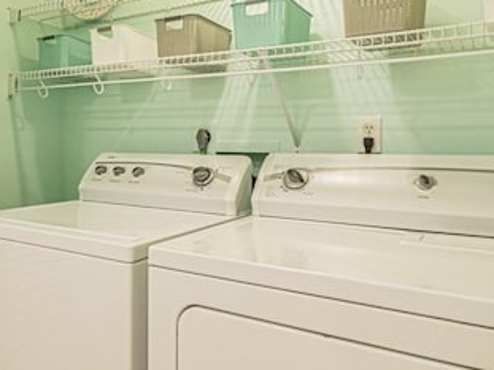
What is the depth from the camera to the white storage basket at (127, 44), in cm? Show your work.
Opposite edges: (90, 47), (155, 40)
Real span parallel to the image plane ≈ 27.2 cm
Apparent span = √((155 − 90)² + (47 − 40)²) = 65 px
Focal length ≈ 480 px
Distance = focal length × real span ÷ apparent span = 480 × 27.2 ÷ 65 = 200.9 cm
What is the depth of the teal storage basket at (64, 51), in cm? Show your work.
Opposite edges: (37, 51), (91, 48)
Real span parallel to the image plane ≈ 25.3 cm
Apparent span = √((91 − 37)² + (51 − 48)²) = 54 px
Distance = focal length × real span ÷ apparent span = 480 × 25.3 ÷ 54 = 224.9 cm
